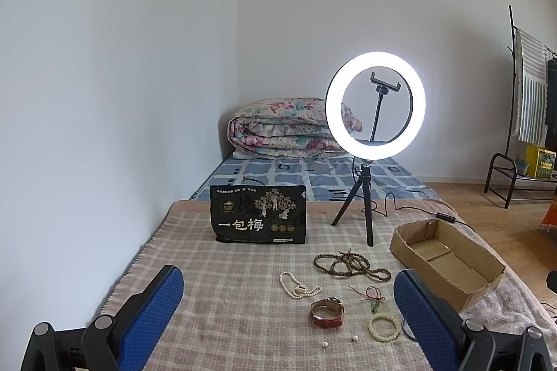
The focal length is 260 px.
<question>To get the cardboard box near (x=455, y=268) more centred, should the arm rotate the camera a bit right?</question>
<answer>yes</answer>
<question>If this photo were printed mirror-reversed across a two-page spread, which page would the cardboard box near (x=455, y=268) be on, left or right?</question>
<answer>left</answer>
